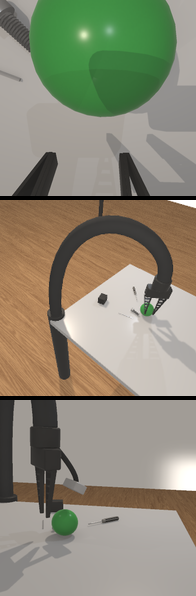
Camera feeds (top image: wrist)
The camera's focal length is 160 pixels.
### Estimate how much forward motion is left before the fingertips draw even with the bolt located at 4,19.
Approx. 4.9 cm.

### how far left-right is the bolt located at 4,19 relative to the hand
Maybe 5.4 cm left.

